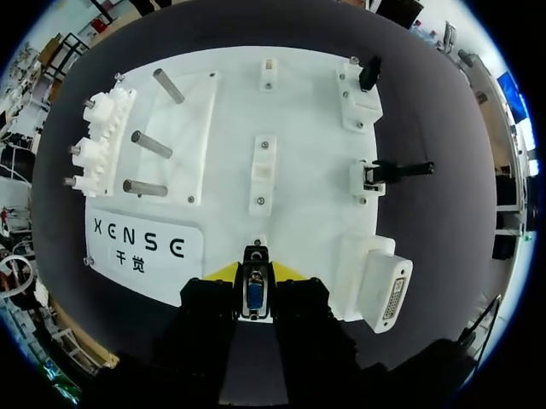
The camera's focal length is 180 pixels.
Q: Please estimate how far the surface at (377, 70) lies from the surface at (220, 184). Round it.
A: Approximately 6 inches.
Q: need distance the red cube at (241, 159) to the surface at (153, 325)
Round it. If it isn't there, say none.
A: none
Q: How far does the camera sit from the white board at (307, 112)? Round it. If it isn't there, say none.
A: Approximately 5 inches.
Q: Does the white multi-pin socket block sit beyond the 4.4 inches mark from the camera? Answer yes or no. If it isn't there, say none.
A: No.
